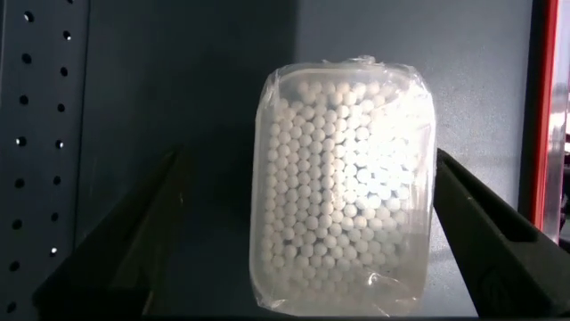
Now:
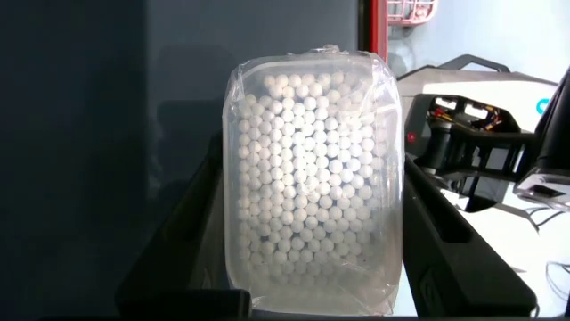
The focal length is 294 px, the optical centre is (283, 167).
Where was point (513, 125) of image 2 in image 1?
out of view
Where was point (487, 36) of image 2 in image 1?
out of view
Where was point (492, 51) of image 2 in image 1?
out of view
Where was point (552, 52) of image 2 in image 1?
out of view
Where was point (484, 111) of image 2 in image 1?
out of view
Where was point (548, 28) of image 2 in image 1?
out of view
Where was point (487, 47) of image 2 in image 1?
out of view
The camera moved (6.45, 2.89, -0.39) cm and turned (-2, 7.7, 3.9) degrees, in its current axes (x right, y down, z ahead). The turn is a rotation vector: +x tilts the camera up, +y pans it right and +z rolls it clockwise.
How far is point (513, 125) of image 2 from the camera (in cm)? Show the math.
Match in image 1: out of view, so can't triangulate
Depth by eye ~ 87.4 cm
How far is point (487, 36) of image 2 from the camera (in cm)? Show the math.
Match in image 1: out of view, so can't triangulate
Depth by eye ~ 97.5 cm
